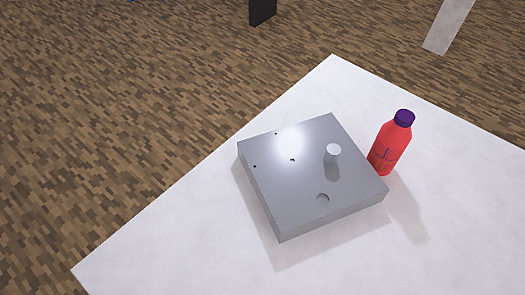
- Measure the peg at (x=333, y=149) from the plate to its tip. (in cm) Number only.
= 3.5
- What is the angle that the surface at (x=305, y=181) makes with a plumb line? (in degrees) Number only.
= 90
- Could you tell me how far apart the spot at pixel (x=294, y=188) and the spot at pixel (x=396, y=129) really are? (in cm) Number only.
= 19.4
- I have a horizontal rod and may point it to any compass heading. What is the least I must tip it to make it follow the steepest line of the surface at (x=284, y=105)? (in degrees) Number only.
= 0
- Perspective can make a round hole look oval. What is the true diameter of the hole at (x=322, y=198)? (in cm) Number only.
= 2.2
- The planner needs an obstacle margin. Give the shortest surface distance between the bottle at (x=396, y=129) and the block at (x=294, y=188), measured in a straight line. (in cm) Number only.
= 1.5
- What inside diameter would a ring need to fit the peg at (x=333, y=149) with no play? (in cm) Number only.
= 2.5
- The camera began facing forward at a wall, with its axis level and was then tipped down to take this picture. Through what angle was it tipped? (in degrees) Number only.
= 53
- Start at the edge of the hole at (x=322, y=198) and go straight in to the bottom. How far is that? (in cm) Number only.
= 0.5
